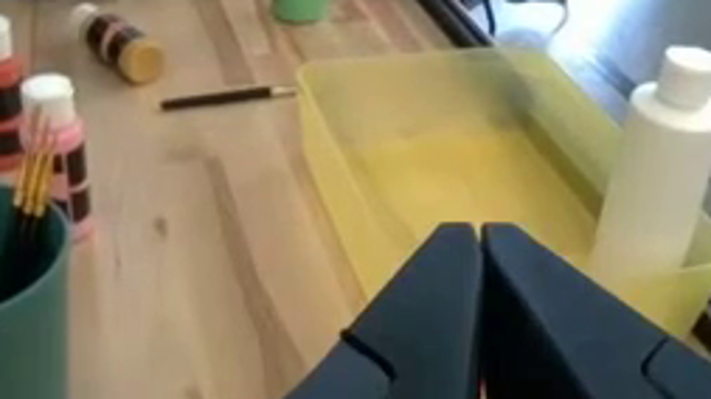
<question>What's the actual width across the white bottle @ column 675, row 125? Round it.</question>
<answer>Something like 5 centimeters.</answer>
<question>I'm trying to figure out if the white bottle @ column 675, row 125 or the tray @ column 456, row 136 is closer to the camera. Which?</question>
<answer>I'd say the white bottle.</answer>
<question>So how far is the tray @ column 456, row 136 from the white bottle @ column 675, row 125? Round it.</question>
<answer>roughly 25 centimeters</answer>
